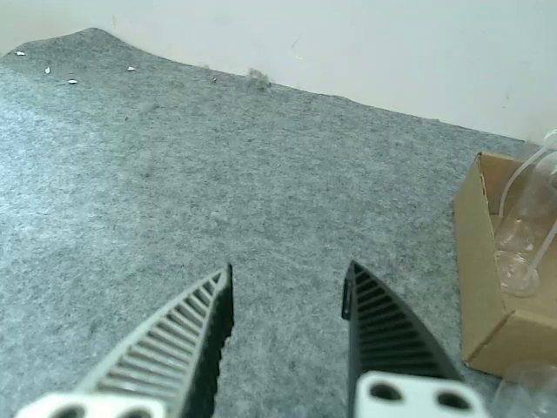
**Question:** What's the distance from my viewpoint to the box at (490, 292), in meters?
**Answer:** 0.213 meters

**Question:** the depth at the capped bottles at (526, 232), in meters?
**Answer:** 0.308 meters

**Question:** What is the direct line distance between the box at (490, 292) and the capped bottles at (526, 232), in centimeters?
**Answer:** 12.6 centimeters

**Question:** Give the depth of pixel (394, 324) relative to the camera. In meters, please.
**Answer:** 0.093 meters

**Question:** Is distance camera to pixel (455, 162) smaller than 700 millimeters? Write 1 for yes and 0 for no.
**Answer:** 1

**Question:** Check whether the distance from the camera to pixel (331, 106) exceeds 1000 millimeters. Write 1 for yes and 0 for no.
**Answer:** 0

